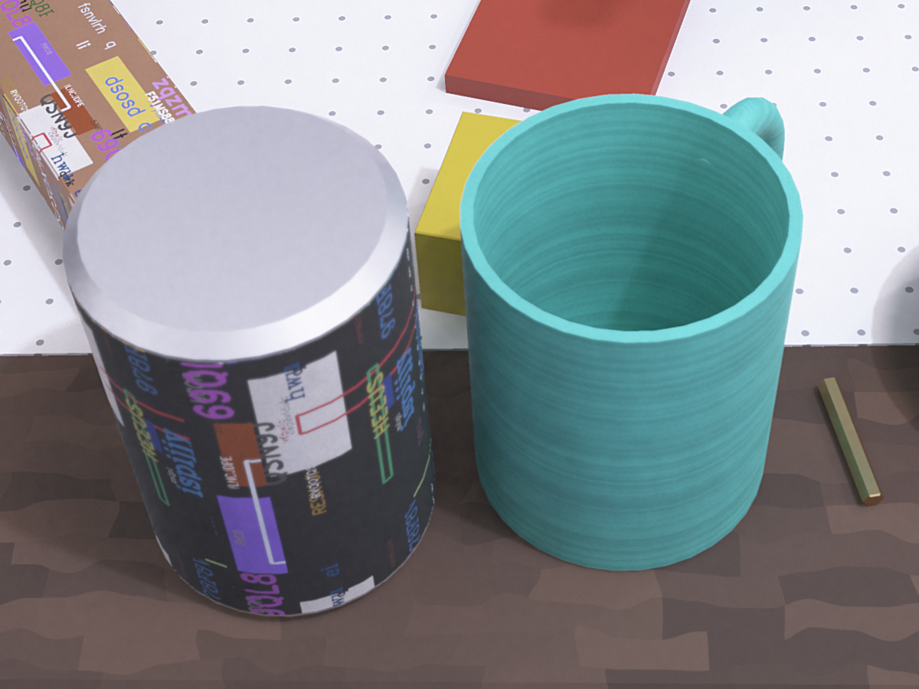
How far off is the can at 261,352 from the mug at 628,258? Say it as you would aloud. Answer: five inches
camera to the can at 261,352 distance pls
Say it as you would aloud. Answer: thirteen inches
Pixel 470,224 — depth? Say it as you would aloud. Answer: fifteen inches
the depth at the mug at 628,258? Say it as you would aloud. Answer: seventeen inches
